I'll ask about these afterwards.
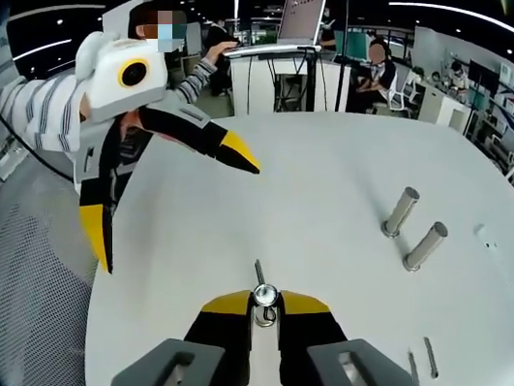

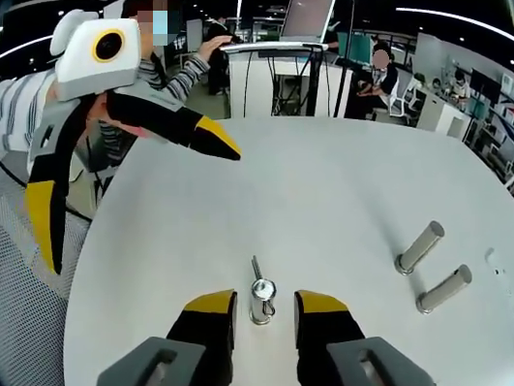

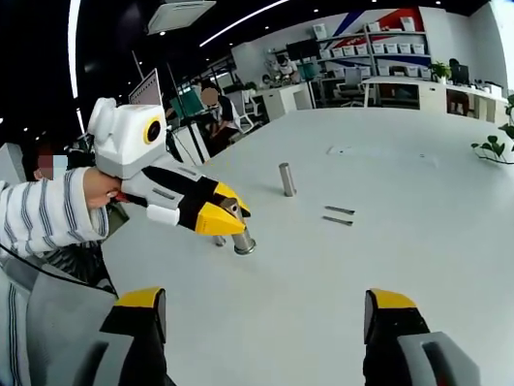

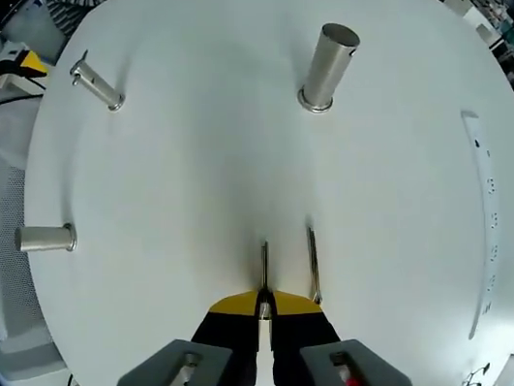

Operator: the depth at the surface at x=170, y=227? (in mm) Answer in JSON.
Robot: {"answer_mm": 126}
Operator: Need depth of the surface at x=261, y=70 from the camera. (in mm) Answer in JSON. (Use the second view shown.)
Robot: {"answer_mm": 1625}
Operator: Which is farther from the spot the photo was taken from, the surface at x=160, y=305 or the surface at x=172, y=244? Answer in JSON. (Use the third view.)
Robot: {"answer": "surface at x=172, y=244"}
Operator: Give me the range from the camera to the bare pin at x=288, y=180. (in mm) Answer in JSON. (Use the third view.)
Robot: {"answer_mm": 392}
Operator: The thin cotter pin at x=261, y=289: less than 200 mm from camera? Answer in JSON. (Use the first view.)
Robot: {"answer": true}
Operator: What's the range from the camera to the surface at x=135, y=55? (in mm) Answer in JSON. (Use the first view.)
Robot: {"answer_mm": 111}
